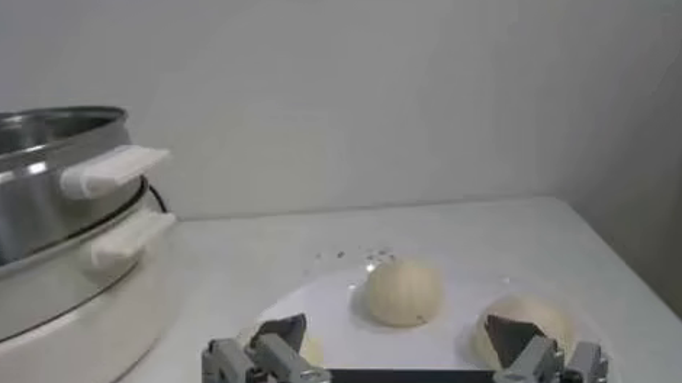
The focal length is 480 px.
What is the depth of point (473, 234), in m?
0.666
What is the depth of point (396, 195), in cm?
74.8
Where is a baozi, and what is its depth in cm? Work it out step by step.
Position in the image: (404, 292)
Opposite edges: (364, 293), (443, 293)
Apparent size = 443 − 364 = 79 px
Physical size ≈ 7.9 cm
Depth = focal length × physical size / apparent size = 480 × 7.9 / 79 = 48.0 cm
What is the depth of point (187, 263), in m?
0.628
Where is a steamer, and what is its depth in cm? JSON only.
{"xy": [16, 176], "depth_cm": 31.8}
